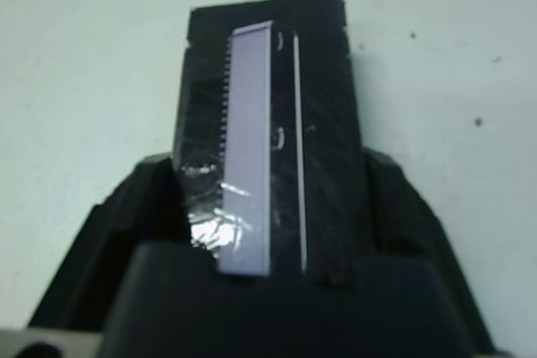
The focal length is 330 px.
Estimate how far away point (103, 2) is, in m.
0.156
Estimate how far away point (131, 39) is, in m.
0.145
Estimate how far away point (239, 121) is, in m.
0.096
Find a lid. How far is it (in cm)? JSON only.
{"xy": [269, 120], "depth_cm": 9.5}
